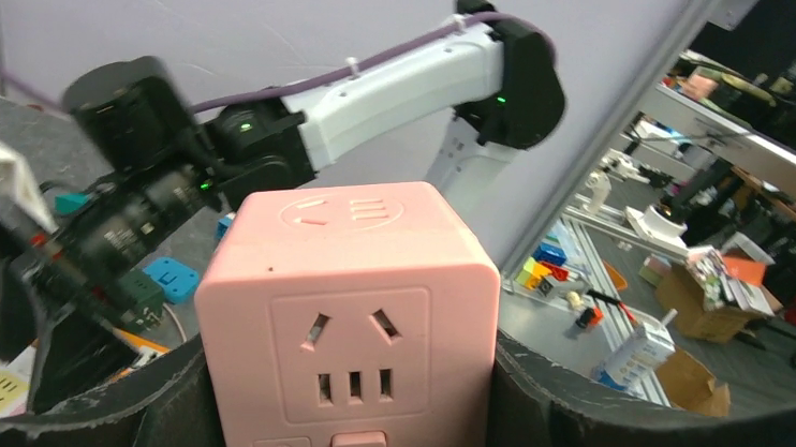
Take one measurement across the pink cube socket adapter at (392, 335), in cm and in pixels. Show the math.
Actual size ≈ 5.8 cm
Opposite edges: (205, 350), (496, 328)
Size in pixels = √((496 − 205)² + (350 − 328)²) = 292 px
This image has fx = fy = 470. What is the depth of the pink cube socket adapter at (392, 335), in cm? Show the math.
Distance = focal length × actual size ÷ size in pixels = 470 × 5.8 ÷ 292 = 9.3 cm
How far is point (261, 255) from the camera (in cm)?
9.5
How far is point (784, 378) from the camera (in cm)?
267.7
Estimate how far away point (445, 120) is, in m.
0.78
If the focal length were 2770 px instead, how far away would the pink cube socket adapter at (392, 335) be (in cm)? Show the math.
Distance = focal length × actual size ÷ size in pixels = 2770 × 5.8 ÷ 292 = 55.0 cm
